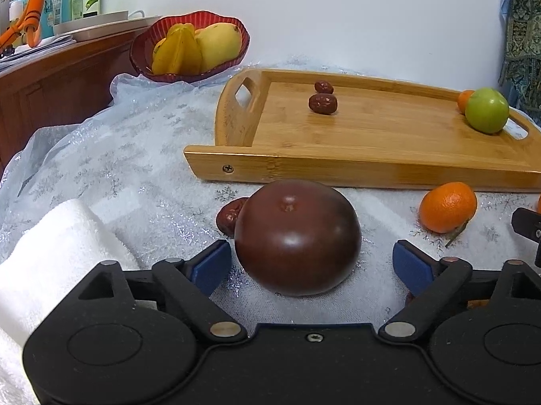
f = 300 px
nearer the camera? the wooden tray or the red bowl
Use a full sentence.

Of the wooden tray and the red bowl, the shallower in depth is the wooden tray.

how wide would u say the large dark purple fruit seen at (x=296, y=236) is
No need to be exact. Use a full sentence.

The true width of the large dark purple fruit seen at (x=296, y=236) is 6 cm.

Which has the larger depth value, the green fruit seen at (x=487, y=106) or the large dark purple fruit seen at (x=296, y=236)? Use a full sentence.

Of the green fruit seen at (x=487, y=106) and the large dark purple fruit seen at (x=296, y=236), the more distant from the viewpoint is the green fruit.

